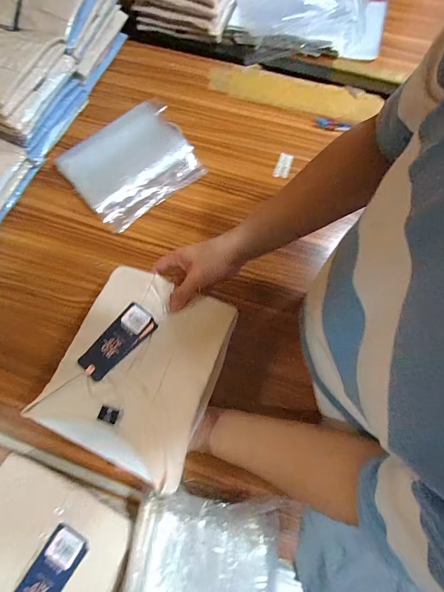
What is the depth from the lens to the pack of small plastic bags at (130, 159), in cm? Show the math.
Edges: (81, 198), (181, 130)
Actual size parallel to the image plane ≈ 25.0 cm
Apparent size = sqrt((181 - 81)^2 + (198 - 130)^2) = 121 px
Focal length ≈ 320 px
Distance = focal length * actual size / apparent size = 320 * 25.0 / 121 = 66.1 cm
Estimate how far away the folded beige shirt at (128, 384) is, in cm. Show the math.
Edges: (212, 298), (117, 468)
Actual size parallel to the image plane ≈ 27.4 cm
Apparent size = sqrt((212 - 117)^2 + (468 - 298)^2) = 195 px
Distance = focal length * actual size / apparent size = 320 * 27.4 / 195 = 45.0 cm
